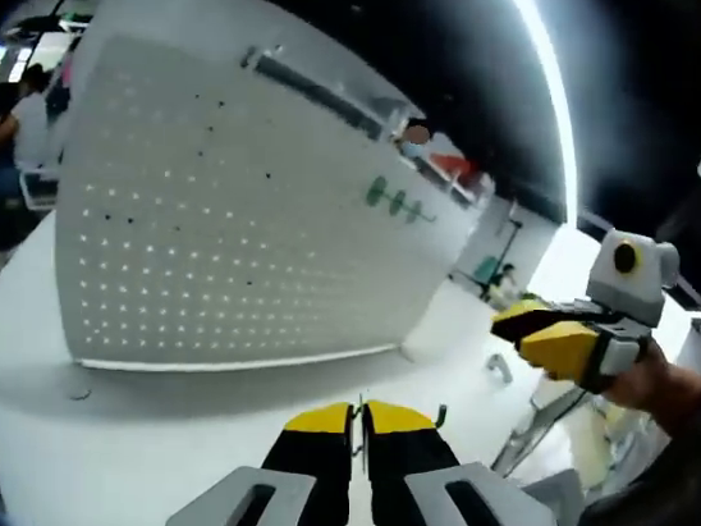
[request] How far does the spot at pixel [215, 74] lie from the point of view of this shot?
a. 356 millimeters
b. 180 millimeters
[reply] b. 180 millimeters
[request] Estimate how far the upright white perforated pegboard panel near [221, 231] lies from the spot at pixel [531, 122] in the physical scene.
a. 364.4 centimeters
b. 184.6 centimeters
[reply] a. 364.4 centimeters
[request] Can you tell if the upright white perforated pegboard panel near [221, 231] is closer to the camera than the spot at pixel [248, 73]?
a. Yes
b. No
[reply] b. No
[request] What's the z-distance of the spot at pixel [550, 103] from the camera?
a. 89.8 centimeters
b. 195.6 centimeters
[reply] b. 195.6 centimeters
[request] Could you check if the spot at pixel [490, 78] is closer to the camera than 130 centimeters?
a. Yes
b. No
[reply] b. No
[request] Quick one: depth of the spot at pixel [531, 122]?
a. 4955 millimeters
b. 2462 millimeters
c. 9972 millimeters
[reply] b. 2462 millimeters
